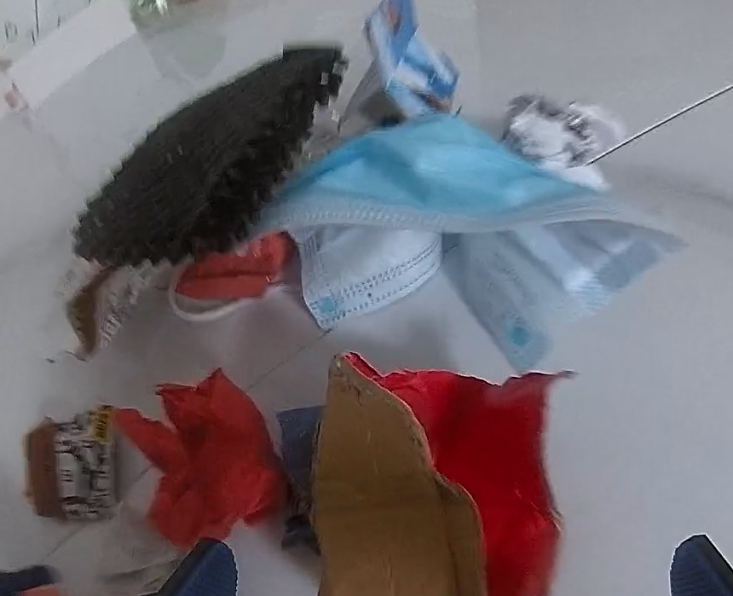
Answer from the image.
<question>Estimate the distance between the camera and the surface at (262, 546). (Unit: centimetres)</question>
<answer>17.1cm</answer>
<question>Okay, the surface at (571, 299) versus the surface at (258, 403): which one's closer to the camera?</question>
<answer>the surface at (571, 299)</answer>
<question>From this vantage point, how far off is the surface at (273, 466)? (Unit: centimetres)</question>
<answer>16.3cm</answer>
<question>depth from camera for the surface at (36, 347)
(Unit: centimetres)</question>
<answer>28.2cm</answer>
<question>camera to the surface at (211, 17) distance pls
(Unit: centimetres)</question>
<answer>56.0cm</answer>
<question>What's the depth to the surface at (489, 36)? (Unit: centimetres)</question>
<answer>33.9cm</answer>
